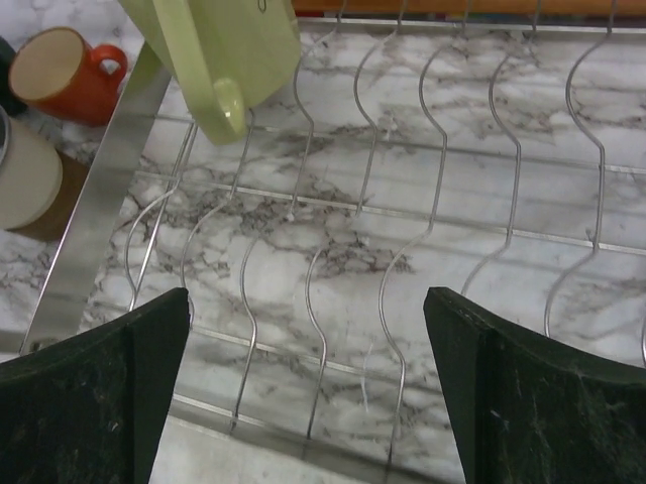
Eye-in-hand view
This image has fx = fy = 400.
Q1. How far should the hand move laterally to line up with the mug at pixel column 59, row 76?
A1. 17.9cm left

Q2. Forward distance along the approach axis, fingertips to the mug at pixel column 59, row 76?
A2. 19.1cm

